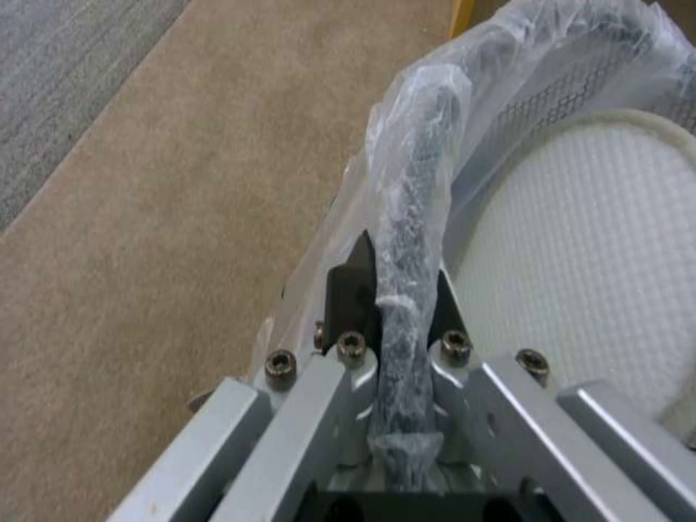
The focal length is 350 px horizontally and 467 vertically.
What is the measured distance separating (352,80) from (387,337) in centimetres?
61.1

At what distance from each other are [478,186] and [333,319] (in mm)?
105

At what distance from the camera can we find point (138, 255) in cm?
43.9

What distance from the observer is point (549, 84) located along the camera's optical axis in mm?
141

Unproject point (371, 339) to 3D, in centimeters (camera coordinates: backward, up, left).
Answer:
(-10.0, -1.6, -0.7)

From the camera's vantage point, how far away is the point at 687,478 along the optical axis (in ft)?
0.20

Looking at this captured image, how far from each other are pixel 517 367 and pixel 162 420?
37.4 cm

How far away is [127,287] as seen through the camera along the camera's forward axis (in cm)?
41.9

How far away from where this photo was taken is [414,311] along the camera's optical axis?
9.8cm

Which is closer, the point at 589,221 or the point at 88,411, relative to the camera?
the point at 589,221

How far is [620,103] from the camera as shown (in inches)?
5.54

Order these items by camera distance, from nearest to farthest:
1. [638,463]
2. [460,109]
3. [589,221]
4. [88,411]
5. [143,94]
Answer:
[638,463]
[460,109]
[589,221]
[88,411]
[143,94]

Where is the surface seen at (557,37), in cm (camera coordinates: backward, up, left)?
(-12.8, 6.3, -7.8)

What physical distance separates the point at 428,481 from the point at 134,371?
382mm

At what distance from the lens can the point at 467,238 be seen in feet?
0.59

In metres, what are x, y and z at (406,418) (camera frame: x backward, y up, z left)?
(-0.093, -0.031, -0.016)

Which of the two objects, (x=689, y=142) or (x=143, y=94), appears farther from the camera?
(x=143, y=94)

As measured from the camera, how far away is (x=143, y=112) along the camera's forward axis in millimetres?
557

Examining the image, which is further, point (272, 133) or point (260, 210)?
point (272, 133)

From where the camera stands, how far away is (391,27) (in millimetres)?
748

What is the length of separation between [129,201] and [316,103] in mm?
311

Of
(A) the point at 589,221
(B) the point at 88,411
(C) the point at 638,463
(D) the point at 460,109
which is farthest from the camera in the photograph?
(B) the point at 88,411

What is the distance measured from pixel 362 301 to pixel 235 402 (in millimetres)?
43
